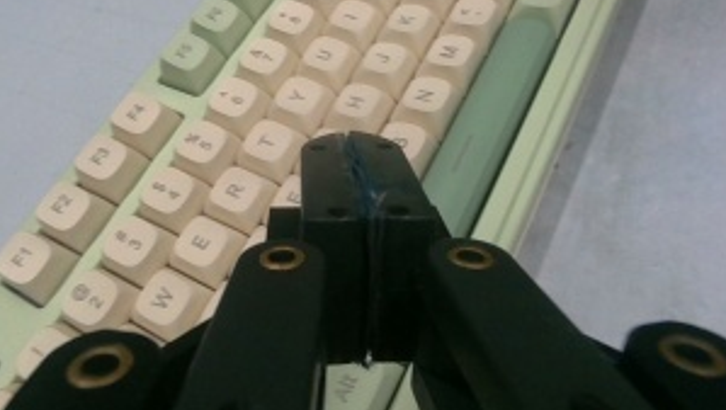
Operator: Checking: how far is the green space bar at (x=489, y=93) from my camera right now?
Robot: ~162mm
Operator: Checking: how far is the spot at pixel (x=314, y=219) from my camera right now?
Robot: ~85mm
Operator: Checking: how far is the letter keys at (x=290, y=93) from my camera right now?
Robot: ~170mm
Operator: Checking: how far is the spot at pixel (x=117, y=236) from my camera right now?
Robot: ~148mm
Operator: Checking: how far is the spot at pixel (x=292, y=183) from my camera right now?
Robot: ~154mm
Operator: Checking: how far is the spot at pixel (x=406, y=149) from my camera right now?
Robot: ~155mm
